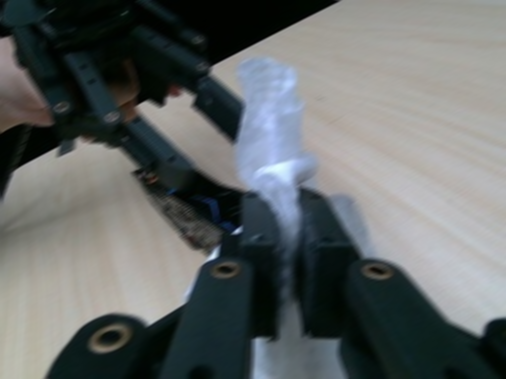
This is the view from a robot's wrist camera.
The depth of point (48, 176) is 39.9 cm.
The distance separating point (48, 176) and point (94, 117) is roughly 28.7 cm.
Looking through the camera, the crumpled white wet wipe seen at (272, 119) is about 10.3 cm away.
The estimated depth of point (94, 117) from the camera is 16.5 cm.
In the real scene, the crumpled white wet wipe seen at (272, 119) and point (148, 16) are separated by 14.4 cm, point to point.
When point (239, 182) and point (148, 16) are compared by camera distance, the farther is point (239, 182).
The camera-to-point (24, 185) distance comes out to 40.2 cm.
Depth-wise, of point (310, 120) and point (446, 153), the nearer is point (446, 153).
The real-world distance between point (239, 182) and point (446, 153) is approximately 15.2 cm.
